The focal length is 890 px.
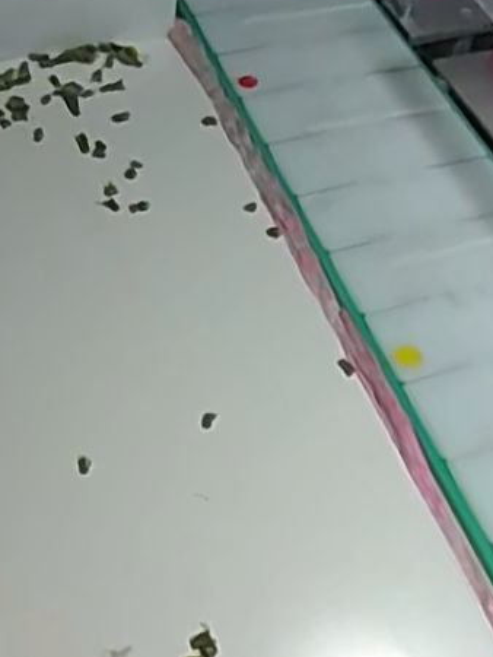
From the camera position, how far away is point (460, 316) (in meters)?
0.417

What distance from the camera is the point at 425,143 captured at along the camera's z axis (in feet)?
1.585

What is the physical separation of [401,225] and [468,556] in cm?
16.5

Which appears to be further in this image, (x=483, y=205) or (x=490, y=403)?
(x=483, y=205)

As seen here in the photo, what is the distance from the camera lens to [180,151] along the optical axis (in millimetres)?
465

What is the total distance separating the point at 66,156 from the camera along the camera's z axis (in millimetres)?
454

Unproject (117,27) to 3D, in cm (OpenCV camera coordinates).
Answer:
(-7.5, -17.4, 49.8)

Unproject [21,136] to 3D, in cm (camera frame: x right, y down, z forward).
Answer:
(-12.0, -10.3, 45.9)

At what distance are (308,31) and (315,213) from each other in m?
0.146

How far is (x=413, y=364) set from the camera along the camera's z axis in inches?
15.70

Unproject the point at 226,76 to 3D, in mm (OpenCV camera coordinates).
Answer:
(-12, -143, 496)

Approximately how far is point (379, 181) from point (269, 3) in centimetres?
15.6

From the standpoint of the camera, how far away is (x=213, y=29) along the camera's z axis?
514 millimetres

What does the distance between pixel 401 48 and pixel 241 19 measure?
3.80 inches

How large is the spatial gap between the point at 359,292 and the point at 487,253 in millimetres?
74

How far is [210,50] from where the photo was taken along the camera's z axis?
1.654 feet

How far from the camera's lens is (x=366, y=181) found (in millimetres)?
461

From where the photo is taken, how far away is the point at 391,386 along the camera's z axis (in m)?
0.394

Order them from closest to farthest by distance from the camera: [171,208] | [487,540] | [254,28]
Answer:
[487,540] → [171,208] → [254,28]

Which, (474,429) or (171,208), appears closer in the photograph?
(474,429)

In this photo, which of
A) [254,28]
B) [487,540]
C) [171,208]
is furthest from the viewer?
[254,28]

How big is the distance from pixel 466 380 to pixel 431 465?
0.145 ft
